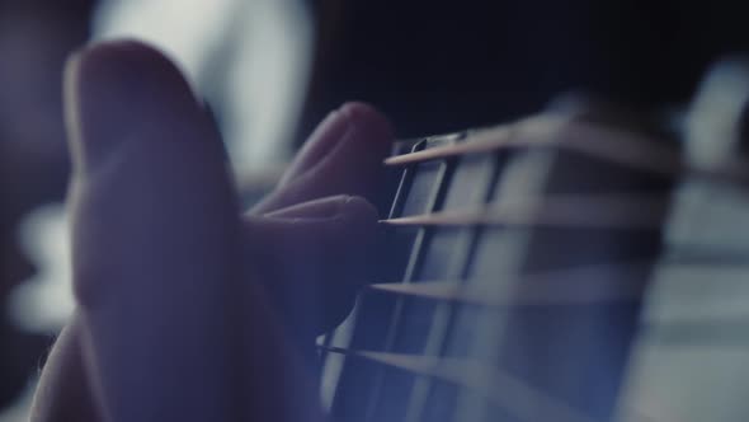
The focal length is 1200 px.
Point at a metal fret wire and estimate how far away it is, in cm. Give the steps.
Pixel: (394, 212)
Opposite edges: (330, 408), (422, 141)
Span in the image = √((422 − 330)² + (408 − 141)²) = 282 px
Real span ≈ 4.2 cm
Distance from the camera = focal length × real span / span in the image = 1200 × 4.2 / 282 = 17.9 cm
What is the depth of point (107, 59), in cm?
13.5
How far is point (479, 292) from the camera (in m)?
0.16
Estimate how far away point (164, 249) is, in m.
0.14
